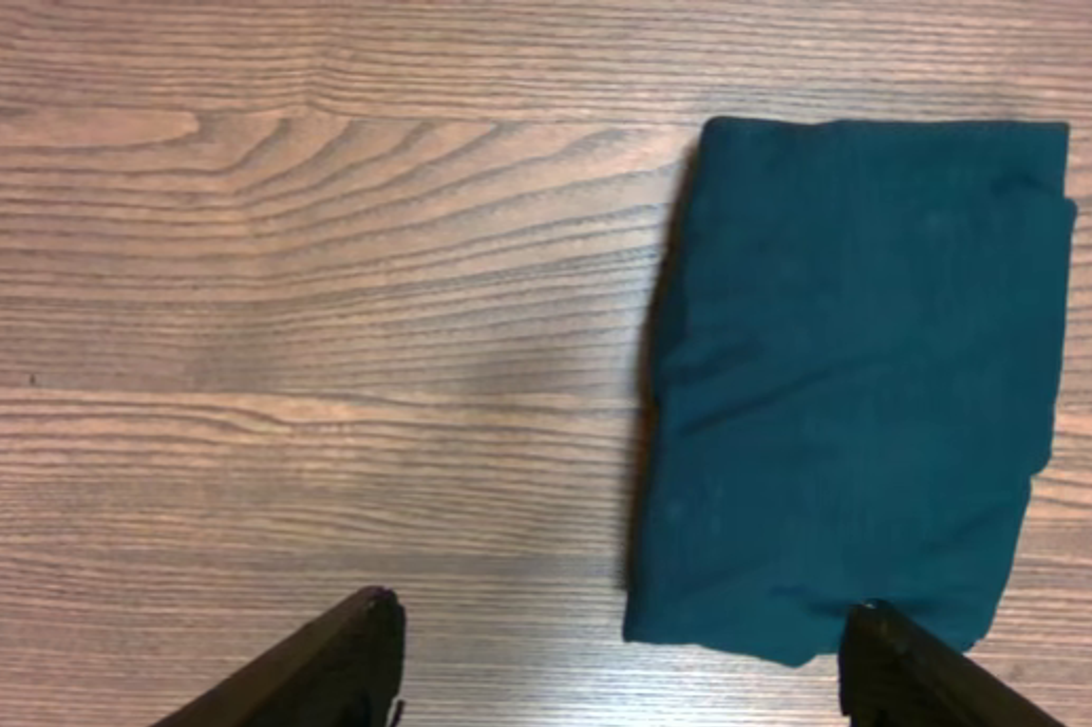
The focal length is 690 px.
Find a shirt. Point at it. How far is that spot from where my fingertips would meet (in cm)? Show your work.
Where the fingertips would meet: at (620, 625), depth ≈ 9.5 cm
Shirt: at (858, 381), depth ≈ 27.4 cm
Ahead = object depth - fingertip depth = 27.4 - 9.5 = 17.9 cm
Right of the fingertips ≈ 9.3 cm
Down from the fingertips ≈ -3.4 cm
Distance = sqrt(ahead^2 + right^2 + down^2) = sqrt(17.9^2 + 9.3^2 + (-3.4)^2) = 20.5 cm
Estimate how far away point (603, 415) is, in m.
0.31
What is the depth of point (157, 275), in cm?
30.1
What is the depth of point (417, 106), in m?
0.30
